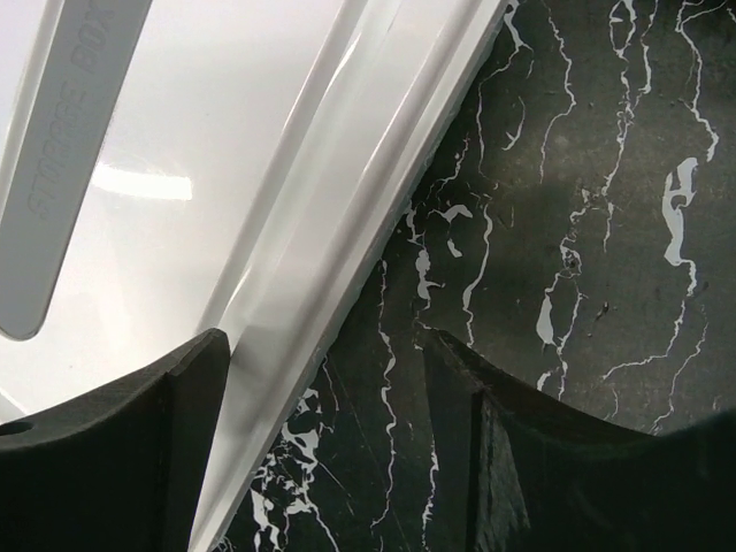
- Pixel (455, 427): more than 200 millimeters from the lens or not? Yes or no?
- no
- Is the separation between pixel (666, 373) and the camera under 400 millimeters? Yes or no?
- yes
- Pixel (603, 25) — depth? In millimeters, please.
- approximately 249 millimeters
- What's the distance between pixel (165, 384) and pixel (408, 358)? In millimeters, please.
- approximately 218 millimeters
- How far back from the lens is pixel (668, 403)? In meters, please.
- approximately 0.264 meters
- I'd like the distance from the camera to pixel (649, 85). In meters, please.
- approximately 0.246 meters
